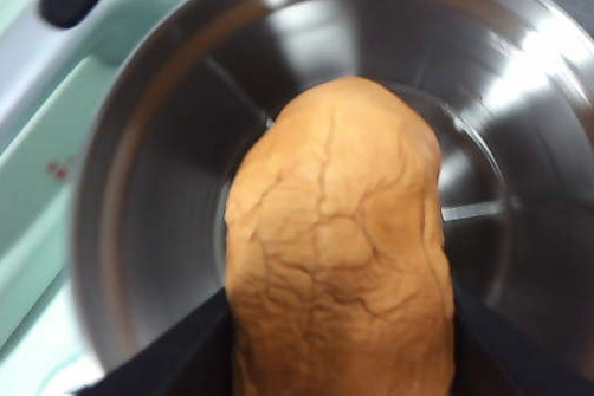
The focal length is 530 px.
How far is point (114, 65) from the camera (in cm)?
19.9
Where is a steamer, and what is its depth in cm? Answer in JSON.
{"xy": [542, 79], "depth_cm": 15.1}
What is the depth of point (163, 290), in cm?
15.9
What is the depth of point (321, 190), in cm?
10.9
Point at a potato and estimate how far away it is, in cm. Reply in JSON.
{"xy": [341, 280], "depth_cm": 10.4}
